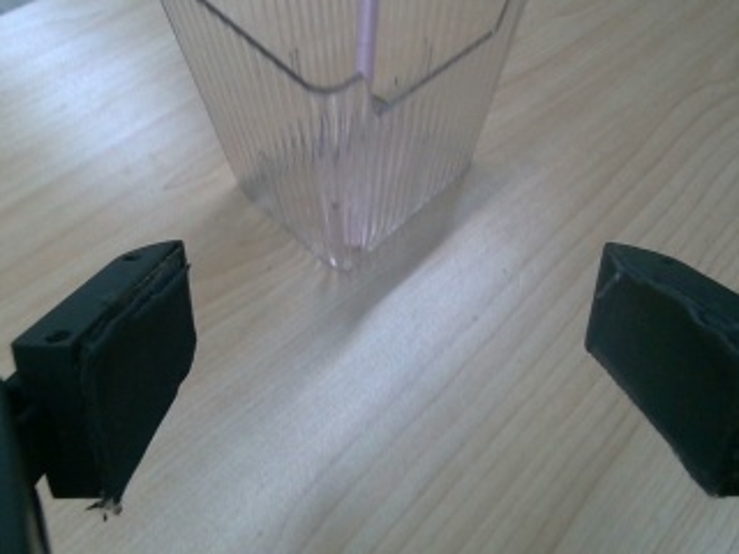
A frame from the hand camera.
### In the actual world, the surface at x=687, y=201 is how far from the surface at x=624, y=511?
Somewhere around 0.158 m.

### In the actual world, the surface at x=587, y=38 is how far from the surface at x=356, y=315?
Somewhere around 0.245 m.

### In the actual world, the surface at x=354, y=190 is how far from the surface at x=167, y=31?
Somewhere around 0.230 m.

### Does the surface at x=687, y=201 or the surface at x=587, y=38 sit farther from the camera?
The surface at x=587, y=38 is deeper.

### Could you estimate how much farther the surface at x=167, y=31 is from the camera than the surface at x=354, y=190?
0.141 m.

